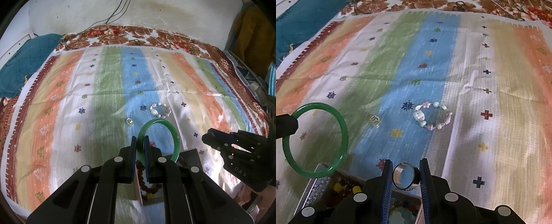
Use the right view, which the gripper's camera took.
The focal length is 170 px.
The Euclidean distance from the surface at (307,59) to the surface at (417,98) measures 18.4 inches.
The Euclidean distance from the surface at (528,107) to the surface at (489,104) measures 3.1 inches.
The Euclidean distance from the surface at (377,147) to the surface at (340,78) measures 9.0 inches.
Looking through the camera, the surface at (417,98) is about 12.5 inches away.
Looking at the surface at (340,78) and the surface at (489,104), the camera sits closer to the surface at (489,104).
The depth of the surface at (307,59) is 20.2 inches.
